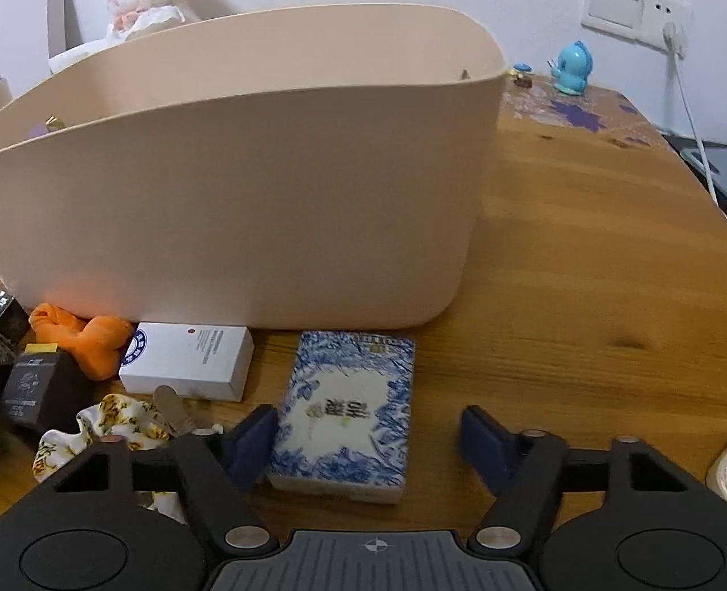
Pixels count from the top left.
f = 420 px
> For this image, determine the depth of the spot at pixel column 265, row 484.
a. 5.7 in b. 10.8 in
a
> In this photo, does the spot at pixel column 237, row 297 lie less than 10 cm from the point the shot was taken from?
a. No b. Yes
a
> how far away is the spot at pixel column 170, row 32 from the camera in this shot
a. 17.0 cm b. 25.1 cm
b
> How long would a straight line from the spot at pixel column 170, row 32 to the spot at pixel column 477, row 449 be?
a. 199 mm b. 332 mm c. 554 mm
b
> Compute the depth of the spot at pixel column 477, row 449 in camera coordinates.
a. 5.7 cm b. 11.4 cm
b
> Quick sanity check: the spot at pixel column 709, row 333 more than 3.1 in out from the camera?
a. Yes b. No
a
